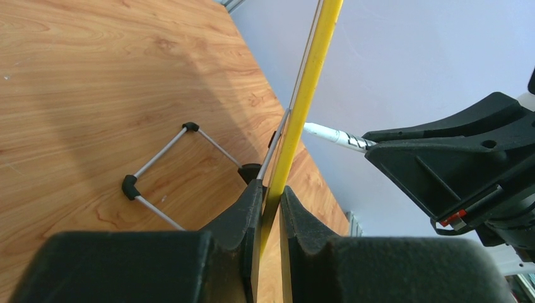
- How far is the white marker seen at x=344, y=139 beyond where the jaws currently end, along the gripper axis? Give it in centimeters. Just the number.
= 4.7
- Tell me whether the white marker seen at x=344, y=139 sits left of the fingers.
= No.
